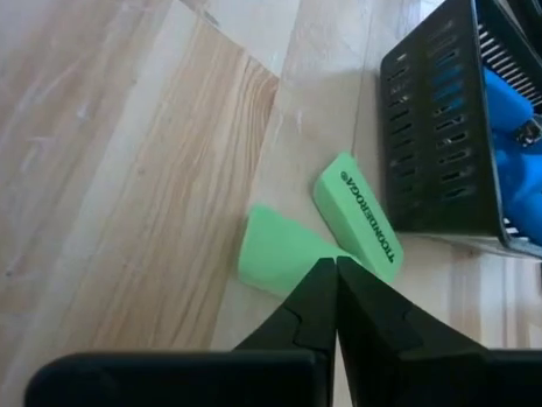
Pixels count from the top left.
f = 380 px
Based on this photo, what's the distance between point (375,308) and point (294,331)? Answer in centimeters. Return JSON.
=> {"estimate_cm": 1.9}
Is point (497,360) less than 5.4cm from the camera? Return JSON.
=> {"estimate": true}
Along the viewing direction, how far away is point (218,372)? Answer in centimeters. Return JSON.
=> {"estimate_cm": 3.5}
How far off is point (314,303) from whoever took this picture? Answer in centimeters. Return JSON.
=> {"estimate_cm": 7.4}
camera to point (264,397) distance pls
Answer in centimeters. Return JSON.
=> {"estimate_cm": 3.6}
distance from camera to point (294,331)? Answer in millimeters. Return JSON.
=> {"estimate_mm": 63}
